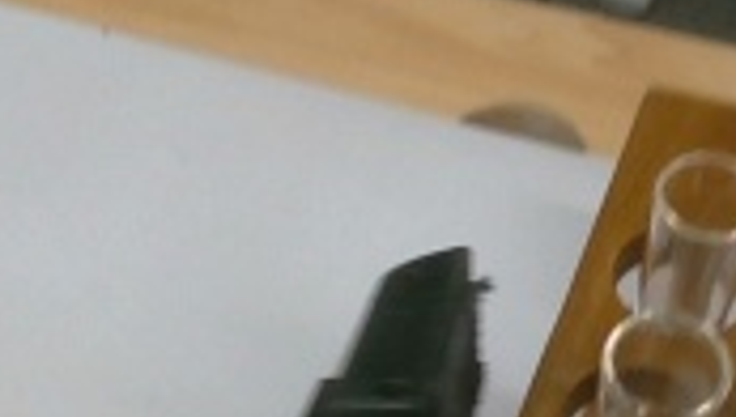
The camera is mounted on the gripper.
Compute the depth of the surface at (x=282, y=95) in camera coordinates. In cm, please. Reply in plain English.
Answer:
Roughly 32.1 centimeters.
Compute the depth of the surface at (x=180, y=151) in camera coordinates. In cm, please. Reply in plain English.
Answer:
Roughly 30.7 centimeters.
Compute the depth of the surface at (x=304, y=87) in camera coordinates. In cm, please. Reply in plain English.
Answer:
Roughly 32.3 centimeters.
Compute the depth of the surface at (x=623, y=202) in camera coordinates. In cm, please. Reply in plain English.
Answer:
Roughly 15.6 centimeters.
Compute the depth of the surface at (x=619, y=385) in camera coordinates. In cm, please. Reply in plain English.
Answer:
Roughly 9.7 centimeters.
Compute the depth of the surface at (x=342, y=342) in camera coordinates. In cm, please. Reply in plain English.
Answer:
Roughly 24.7 centimeters.
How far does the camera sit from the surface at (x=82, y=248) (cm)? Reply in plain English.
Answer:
It's roughly 28.3 centimeters from the lens.
